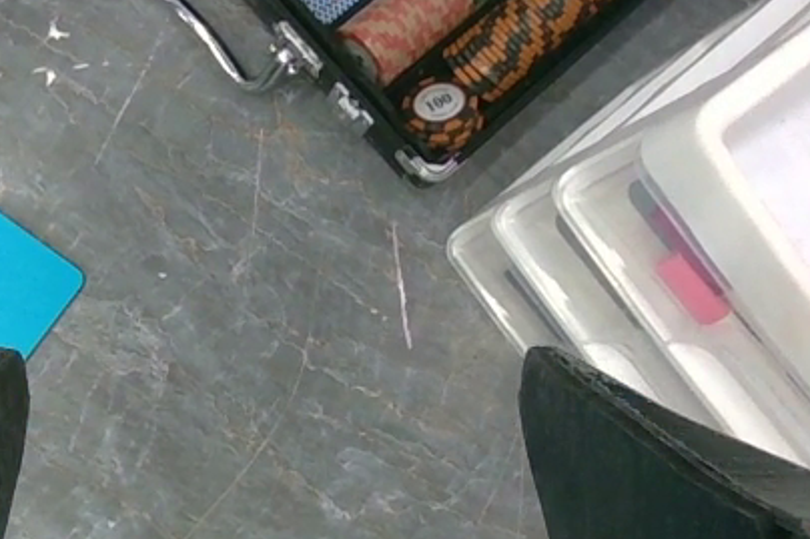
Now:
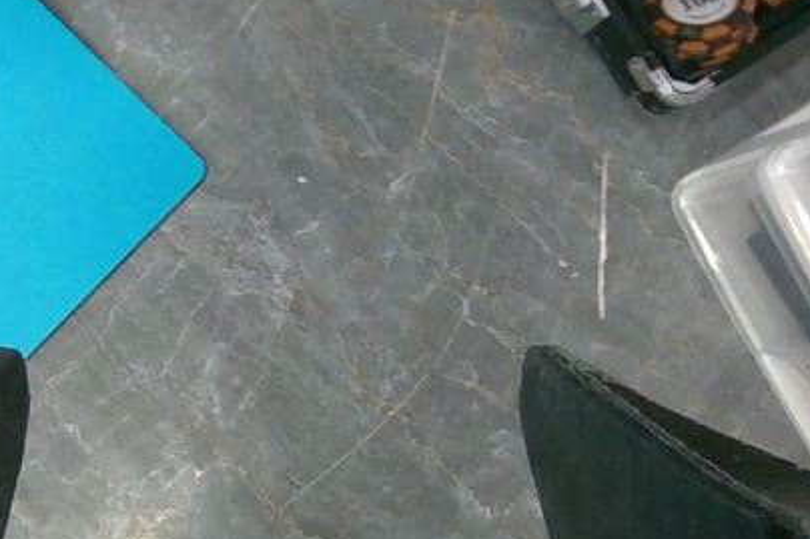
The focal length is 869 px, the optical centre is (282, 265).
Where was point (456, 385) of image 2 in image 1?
[306, 418]
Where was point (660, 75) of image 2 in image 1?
[418, 161]
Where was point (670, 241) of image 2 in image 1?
[450, 281]
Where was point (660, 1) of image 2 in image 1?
[412, 105]
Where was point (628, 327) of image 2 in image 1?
[431, 352]
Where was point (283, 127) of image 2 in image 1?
[142, 235]
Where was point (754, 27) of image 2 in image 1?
[480, 117]
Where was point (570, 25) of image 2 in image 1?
[349, 130]
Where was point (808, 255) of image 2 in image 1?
[534, 279]
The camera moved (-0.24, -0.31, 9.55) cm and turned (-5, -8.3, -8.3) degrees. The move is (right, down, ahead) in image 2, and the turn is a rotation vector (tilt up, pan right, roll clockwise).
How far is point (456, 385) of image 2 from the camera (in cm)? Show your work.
Same point in image 1: (306, 418)
Lens distortion: small
With the camera's turn undone = (306, 418) rotated by (5, 8.3, 8.3) degrees = (415, 353)
Parallax in x = 415 − 456 = -41 px
Pixels from centre = 415 − 282 = 133 px
Depth = (focal length × move right − pixels from centre × move ahead) / parallax = (869 × (-0.24) − 133 × 9.55) / (-41) = (-208.56 − 1270.15) / (-41) = -1478.71 / (-41) = 36.1 cm
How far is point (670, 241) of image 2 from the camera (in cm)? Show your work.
Same point in image 1: (450, 281)
Lens distortion: small
With the camera's turn undone = (450, 281) rotated by (5, 8.3, 8.3) degrees = (586, 239)
Parallax in x = 586 − 670 = -84 px
Pixels from centre = 586 − 282 = 304 px
Depth = (focal length × move right − pixels from centre × move ahead) / parallax = (869 × (-0.24) − 304 × 9.55) / (-84) = (-208.56 − 2903.2) / (-84) = -3111.76 / (-84) = 37.0 cm
